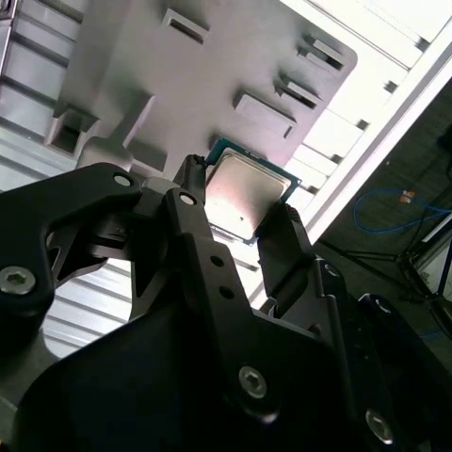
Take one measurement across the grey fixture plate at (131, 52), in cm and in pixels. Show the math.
Real size: about 24.5 cm
Opposite edges: (62, 88), (338, 88)
Size in pixels = 338 - 62 = 276 px
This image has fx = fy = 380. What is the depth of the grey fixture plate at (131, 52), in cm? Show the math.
Distance from the camera = focal length * real size / size in pixels = 380 * 24.5 / 276 = 33.7 cm
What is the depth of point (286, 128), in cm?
34.0
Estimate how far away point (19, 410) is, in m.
0.056
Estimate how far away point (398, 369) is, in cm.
10.2
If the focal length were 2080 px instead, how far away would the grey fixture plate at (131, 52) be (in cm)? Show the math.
Distance from the camera = focal length * real size / size in pixels = 2080 * 24.5 / 276 = 184.6 cm
